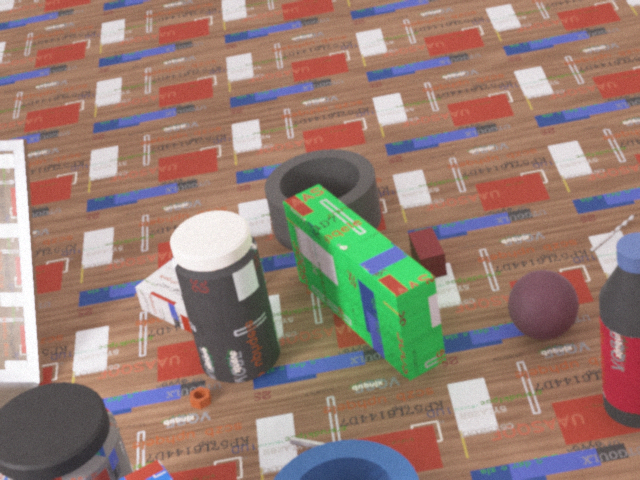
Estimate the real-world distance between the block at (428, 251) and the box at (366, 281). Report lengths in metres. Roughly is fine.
approx. 0.12 meters
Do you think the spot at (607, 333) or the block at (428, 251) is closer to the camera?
the spot at (607, 333)
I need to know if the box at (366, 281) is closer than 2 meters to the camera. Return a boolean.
true
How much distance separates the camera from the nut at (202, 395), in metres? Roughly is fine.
approx. 1.09 meters
